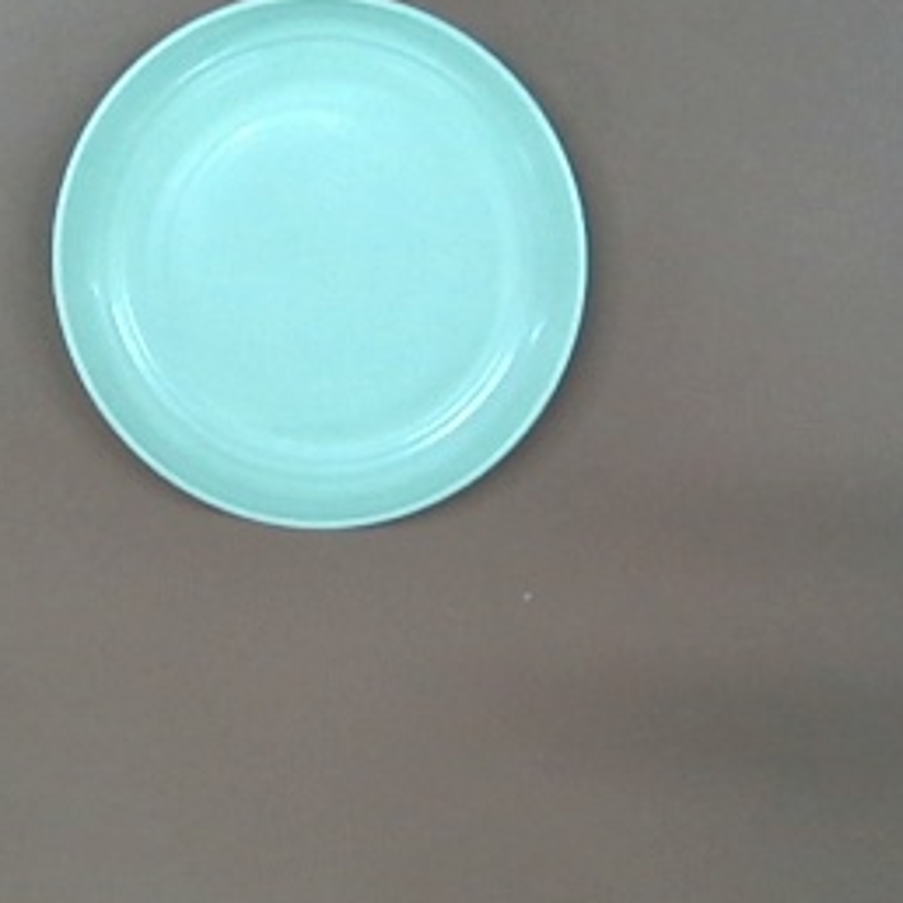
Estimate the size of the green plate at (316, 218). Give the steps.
Real size ≈ 19.8 cm
Edges: (200, 19), (440, 498)
Size in pixels = sqrt((440 - 200)^2 + (498 - 19)^2) = 536 px
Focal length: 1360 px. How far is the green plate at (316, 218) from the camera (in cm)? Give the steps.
Distance = focal length * real size / size in pixels = 1360 * 19.8 / 536 = 50.2 cm
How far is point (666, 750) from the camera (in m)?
0.573
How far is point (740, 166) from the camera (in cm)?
51.8
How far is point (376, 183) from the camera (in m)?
0.511
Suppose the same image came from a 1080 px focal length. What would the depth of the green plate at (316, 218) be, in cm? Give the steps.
Distance = focal length * real size / size in pixels = 1080 * 19.8 / 536 = 39.9 cm
